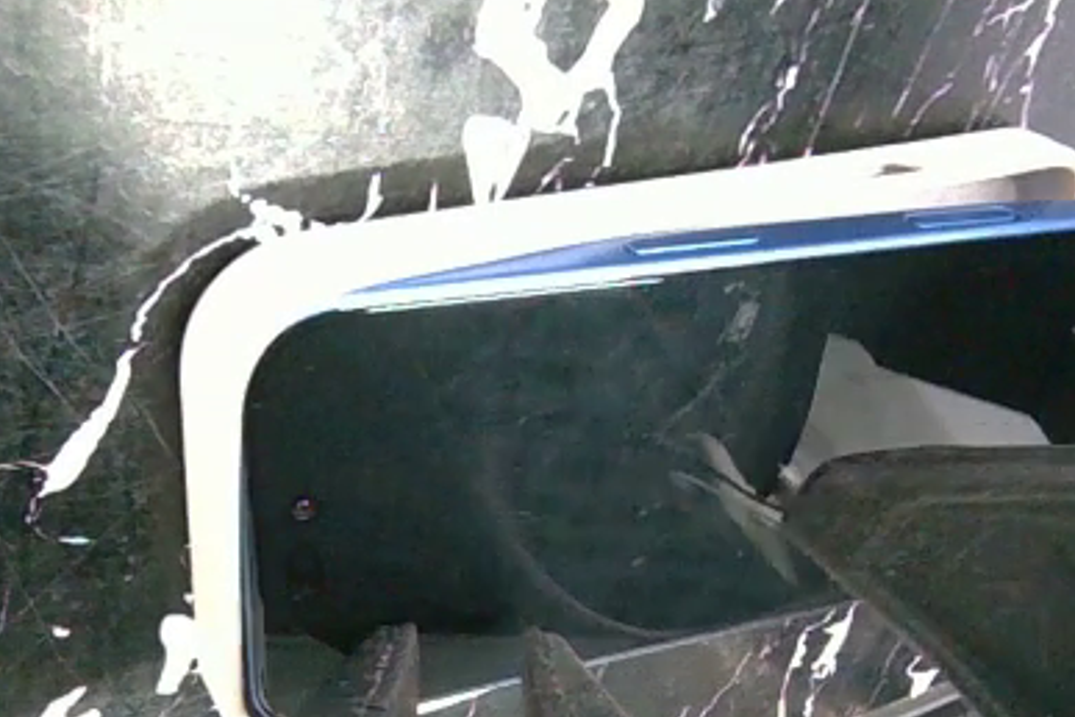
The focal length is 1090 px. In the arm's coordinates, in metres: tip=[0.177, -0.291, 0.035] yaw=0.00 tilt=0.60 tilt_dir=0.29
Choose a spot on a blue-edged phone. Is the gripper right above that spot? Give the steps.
Blue-edged phone: pixel (481, 443)
Spot straight below the gripper: (449, 637)
Gap right in the picture: about 0.004 m
Gap up in the picture: about 0.033 m
Picture right, in the arm's axes = (cos(yaw), sin(yaw)) = (cos(0.00), sin(0.00)) = (1.000, 0.000)
Picture up, in the arm's axes = (-sin(yaw), cos(yaw)) = (0.000, 1.000)
Move = gap right * picture right + gap up * picture up = 0.004 * (1.000, 0.000) + 0.033 * (0.000, 1.000) = (0.004, 0.033) m
New position = tip + move = (0.177, -0.291) + (0.004, 0.033) = (0.181, -0.258) m
Distance to move = sqrt(0.004^2 + 0.033^2) = 0.033 m
Lined up (within 0.02 m)? 0.033 >= 0.02, so no
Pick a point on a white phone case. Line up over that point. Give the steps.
White phone case: pixel (284, 282)
Spot straight below the gripper: (449, 637)
Gap right in the picture: about -0.015 m
Gap up in the picture: about 0.056 m
Picture right, in the arm's axes = (cos(yaw), sin(yaw)) = (cos(0.00), sin(0.00)) = (1.000, 0.000)
Picture up, in the arm's axes = (-sin(yaw), cos(yaw)) = (0.000, 1.000)
Move = gap right * picture right + gap up * picture up = -0.015 * (1.000, 0.000) + 0.056 * (0.000, 1.000) = (-0.015, 0.056) m
New position = tip + move = (0.177, -0.291) + (-0.015, 0.056) = (0.162, -0.235) m
Distance to move = sqrt((-0.015)^2 + 0.056^2) = 0.058 m
Lined up before moving (within 0.02 m)? 0.058 >= 0.02, so no
